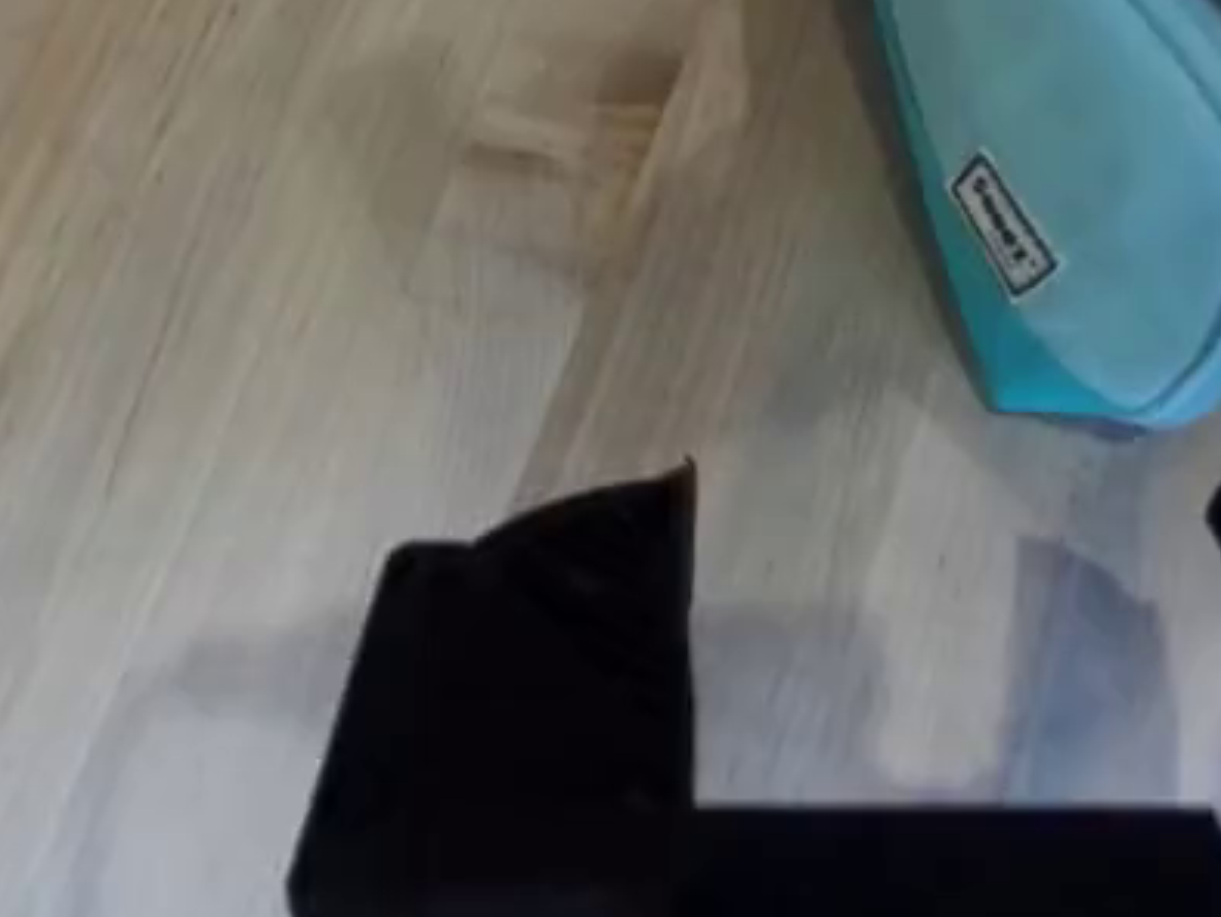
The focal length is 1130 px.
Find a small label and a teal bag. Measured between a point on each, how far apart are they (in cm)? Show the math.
Small label: pixel (1018, 255), depth ≈ 27.2 cm
Teal bag: pixel (1135, 88), depth ≈ 24.2 cm
Gap across the image ≈ 3.6 cm
Depth gap = 27.2 − 24.2 = 3.0 cm
Straight-line distance = √(gap across the image² + depth gap²) = √(3.6² + 3.0²) = 4.7 cm
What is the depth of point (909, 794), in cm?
28.1
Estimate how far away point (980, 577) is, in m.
0.29
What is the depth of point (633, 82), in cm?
31.4
